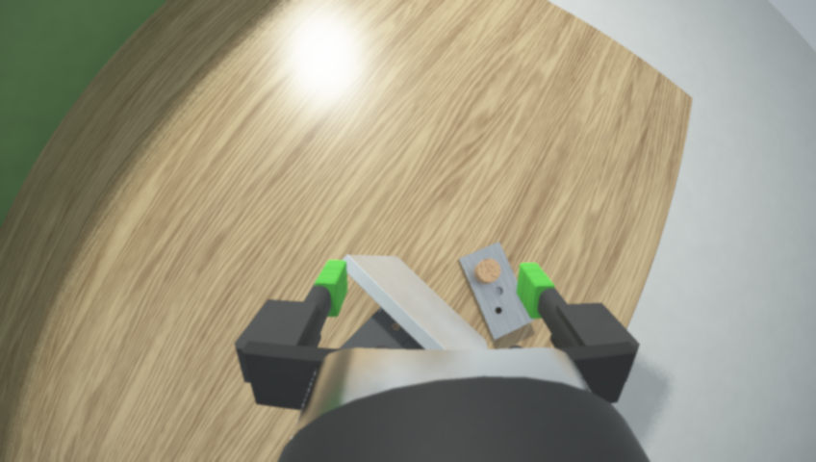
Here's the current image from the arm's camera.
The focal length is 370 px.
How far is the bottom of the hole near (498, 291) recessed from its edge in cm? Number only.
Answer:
0.6
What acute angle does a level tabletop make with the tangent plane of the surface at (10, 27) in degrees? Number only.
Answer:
90
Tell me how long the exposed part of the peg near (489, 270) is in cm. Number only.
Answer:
1.7
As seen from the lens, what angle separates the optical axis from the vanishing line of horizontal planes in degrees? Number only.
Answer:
75
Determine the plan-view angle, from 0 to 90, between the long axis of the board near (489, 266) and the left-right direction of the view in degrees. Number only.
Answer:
68
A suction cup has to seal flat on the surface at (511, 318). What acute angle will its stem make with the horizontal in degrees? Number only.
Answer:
90
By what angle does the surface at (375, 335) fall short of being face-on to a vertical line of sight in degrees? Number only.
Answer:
0
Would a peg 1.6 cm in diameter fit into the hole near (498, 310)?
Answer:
Nope.
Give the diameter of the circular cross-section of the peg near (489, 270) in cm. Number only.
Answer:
2.6
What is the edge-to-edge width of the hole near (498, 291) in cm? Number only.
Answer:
0.9
